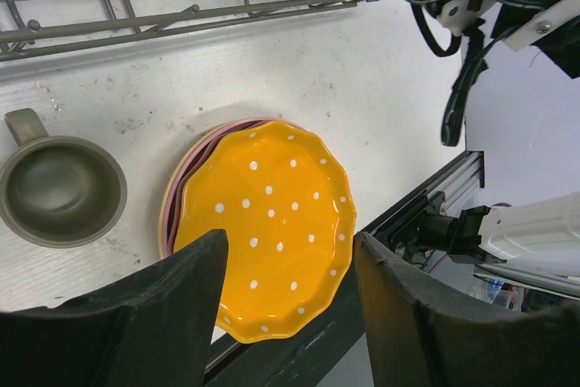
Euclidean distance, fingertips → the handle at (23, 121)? 16.8cm.
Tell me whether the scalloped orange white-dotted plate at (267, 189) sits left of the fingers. Yes.
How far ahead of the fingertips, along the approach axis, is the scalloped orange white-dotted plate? 12.7cm.
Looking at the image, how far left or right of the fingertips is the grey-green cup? Left by 16.1cm.
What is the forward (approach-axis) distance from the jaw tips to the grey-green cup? 7.5cm.
